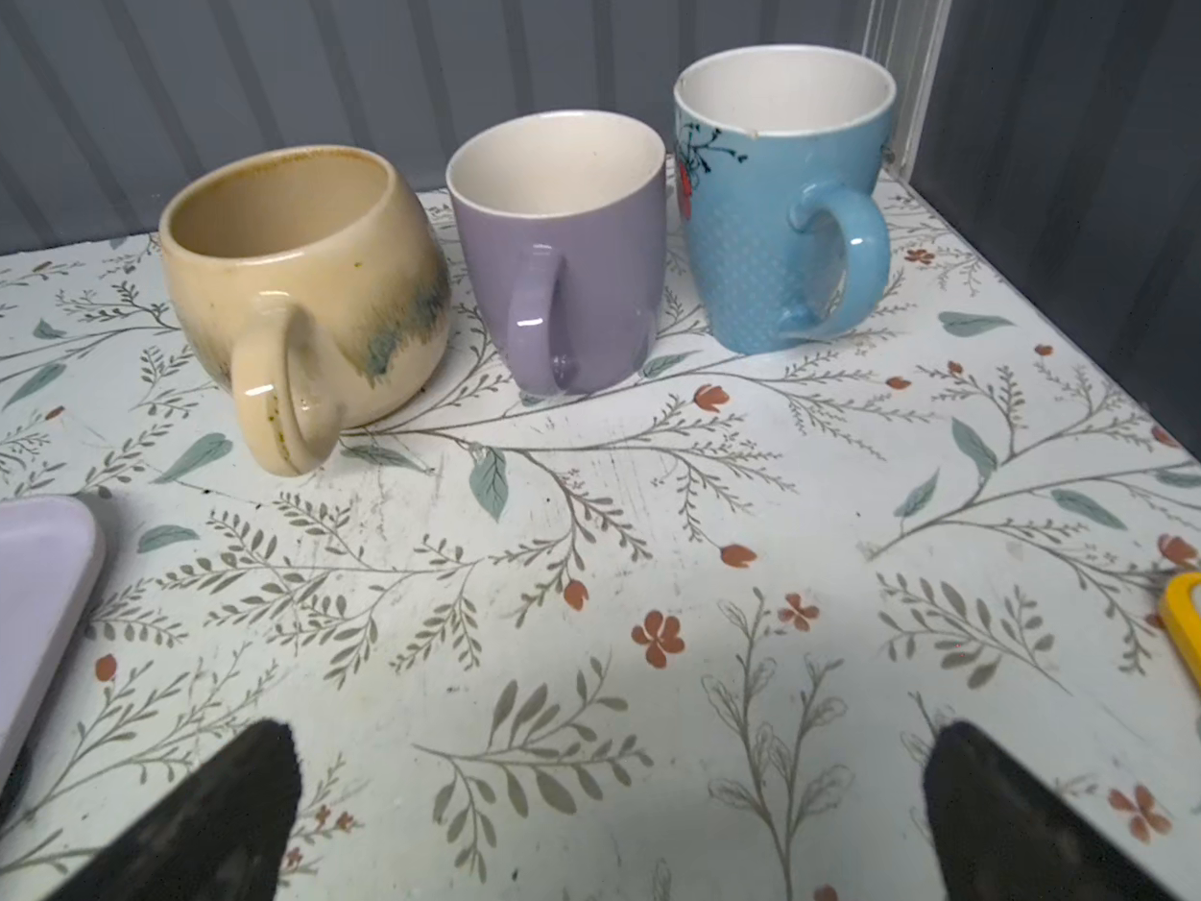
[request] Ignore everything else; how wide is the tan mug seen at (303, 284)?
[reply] The true width of the tan mug seen at (303, 284) is 0.092 m.
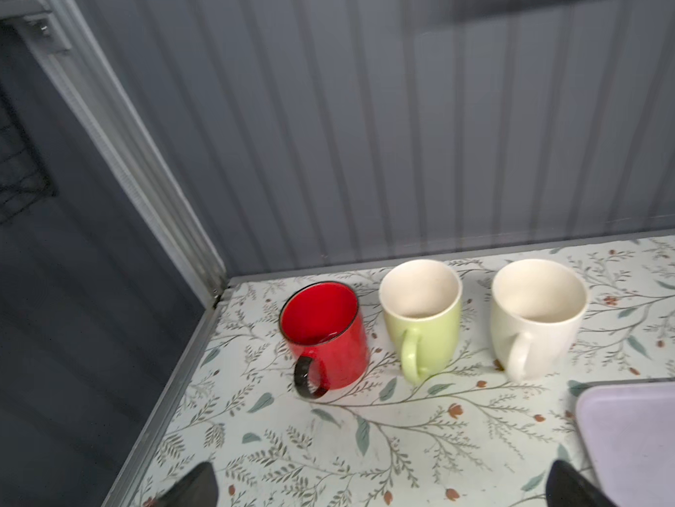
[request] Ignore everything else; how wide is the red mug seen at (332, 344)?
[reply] The true width of the red mug seen at (332, 344) is 0.076 m.
